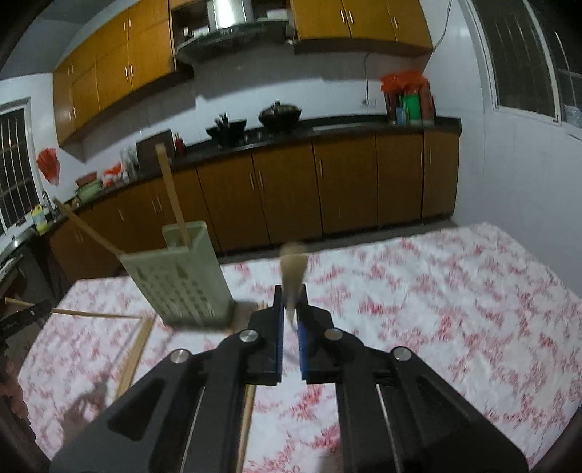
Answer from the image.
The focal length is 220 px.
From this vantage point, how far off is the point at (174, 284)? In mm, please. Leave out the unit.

259

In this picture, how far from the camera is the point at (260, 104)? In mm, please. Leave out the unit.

1622

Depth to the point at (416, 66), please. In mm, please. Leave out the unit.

1357

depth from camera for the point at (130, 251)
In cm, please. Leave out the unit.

160.5

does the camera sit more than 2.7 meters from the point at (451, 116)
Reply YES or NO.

NO

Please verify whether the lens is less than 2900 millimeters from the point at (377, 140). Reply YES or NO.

YES

